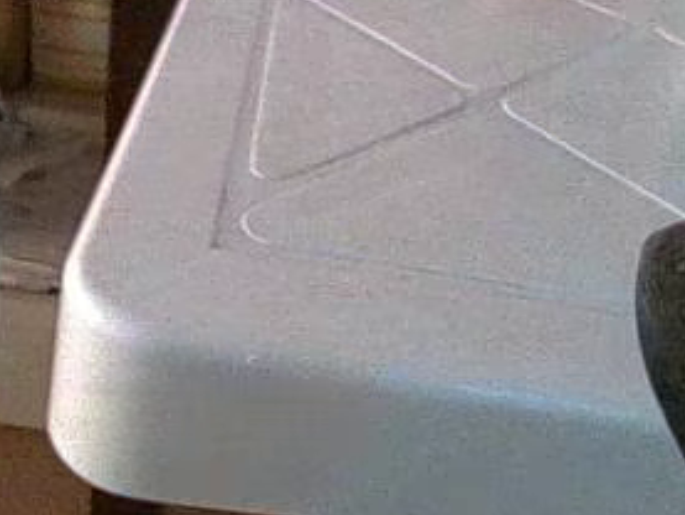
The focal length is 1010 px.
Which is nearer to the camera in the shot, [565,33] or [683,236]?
[683,236]

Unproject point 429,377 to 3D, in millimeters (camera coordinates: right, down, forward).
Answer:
(16, 22, 188)

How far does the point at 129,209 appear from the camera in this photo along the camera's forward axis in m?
0.219

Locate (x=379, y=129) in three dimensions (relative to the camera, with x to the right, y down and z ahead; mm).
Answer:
(10, -35, 269)

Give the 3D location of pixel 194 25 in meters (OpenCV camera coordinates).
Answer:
(-0.047, -0.073, 0.309)

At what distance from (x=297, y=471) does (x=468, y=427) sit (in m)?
0.034

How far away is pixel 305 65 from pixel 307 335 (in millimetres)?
127

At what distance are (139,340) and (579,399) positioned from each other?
82 millimetres

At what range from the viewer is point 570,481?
19.4cm

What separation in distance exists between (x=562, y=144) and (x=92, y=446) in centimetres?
15.3

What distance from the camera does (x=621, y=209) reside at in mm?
254

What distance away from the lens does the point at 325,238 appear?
221 millimetres

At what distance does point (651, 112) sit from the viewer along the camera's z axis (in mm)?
308

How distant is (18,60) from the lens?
1116 millimetres

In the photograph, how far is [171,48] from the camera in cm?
29.3

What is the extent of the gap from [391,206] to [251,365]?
0.066 meters

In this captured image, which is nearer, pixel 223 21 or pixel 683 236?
pixel 683 236

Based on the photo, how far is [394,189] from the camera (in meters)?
0.243

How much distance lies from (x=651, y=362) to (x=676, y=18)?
1.031 feet

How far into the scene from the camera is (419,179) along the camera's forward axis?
249mm
